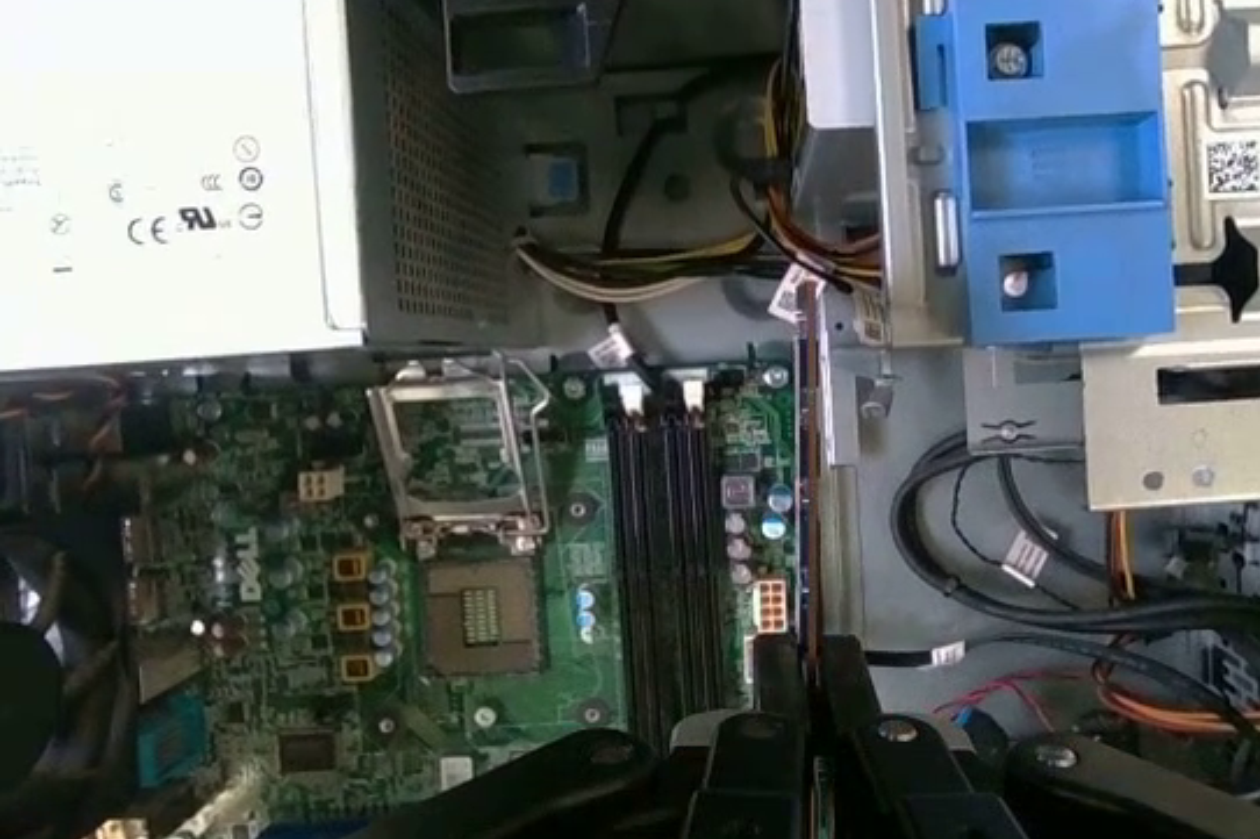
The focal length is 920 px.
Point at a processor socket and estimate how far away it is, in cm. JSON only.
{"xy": [480, 603], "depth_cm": 32.9}
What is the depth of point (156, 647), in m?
0.327
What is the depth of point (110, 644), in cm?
27.6
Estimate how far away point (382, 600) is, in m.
0.322
